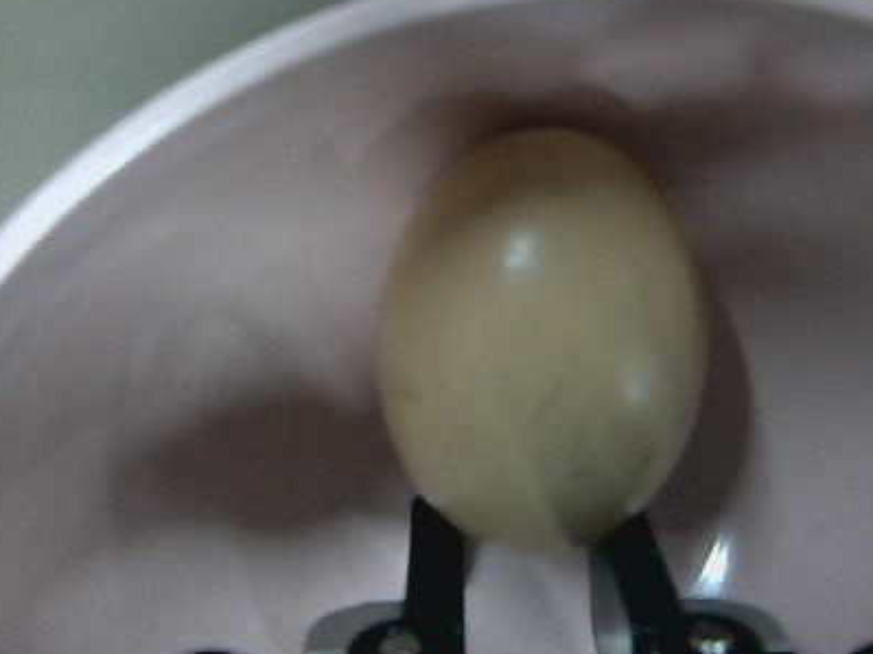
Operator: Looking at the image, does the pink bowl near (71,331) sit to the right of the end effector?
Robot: no
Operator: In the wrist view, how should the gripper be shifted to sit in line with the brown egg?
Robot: 0.1 cm to the right and 4.1 cm up
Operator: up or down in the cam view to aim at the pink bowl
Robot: up
